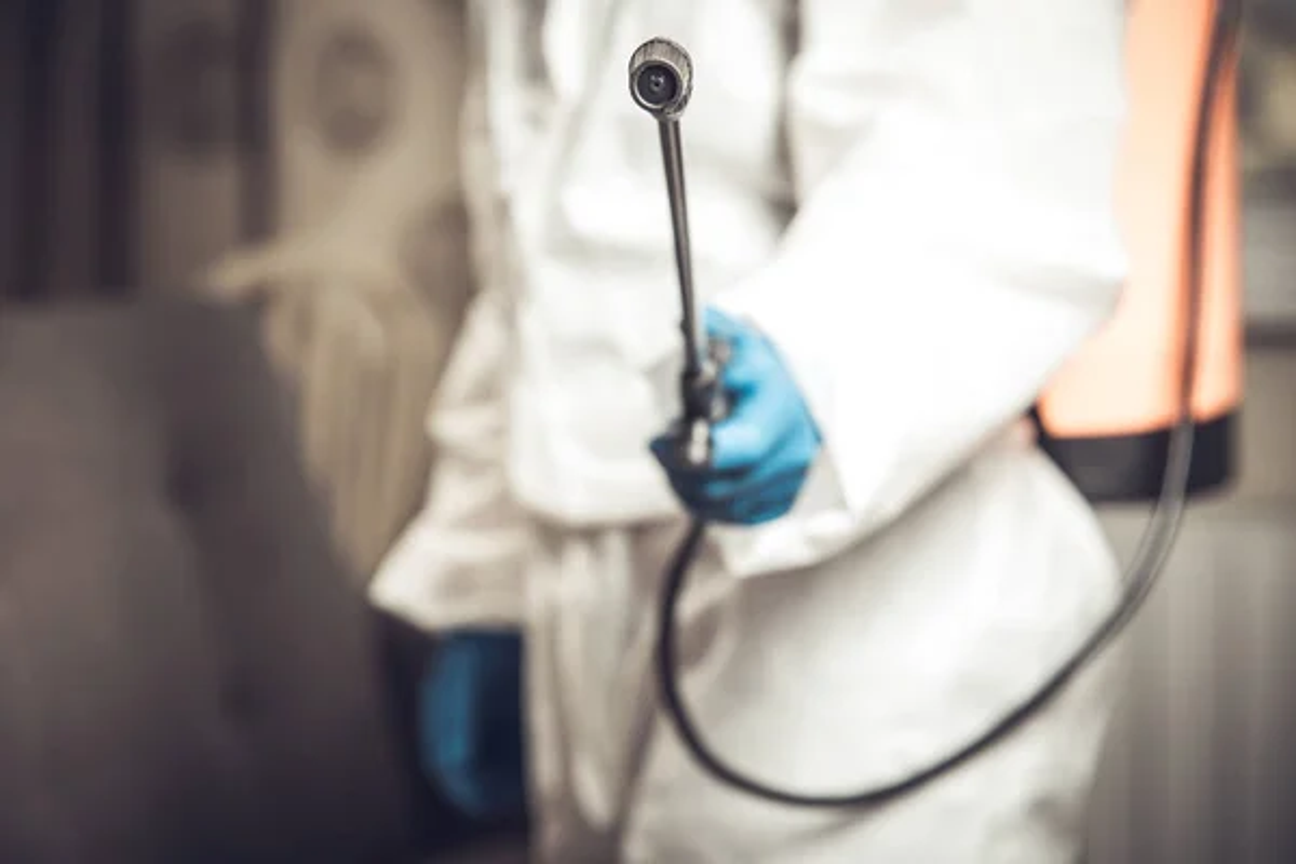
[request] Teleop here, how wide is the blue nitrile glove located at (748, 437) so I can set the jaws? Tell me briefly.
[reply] Looks like 10.6 centimeters.
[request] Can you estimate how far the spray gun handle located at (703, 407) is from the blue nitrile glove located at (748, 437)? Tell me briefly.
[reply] About 3.3 centimeters apart.
